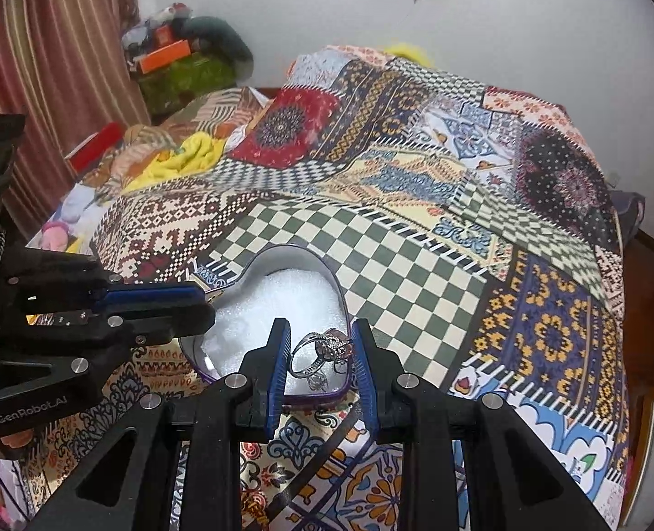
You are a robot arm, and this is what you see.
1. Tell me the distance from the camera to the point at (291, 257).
Roughly 18 cm
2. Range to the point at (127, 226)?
Roughly 25 cm
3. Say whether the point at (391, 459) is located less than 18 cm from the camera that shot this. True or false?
True
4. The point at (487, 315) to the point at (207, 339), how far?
Roughly 19 cm
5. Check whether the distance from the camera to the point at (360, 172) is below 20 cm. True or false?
False
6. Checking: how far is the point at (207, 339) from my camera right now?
Roughly 15 cm
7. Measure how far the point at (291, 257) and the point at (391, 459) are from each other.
Roughly 14 cm
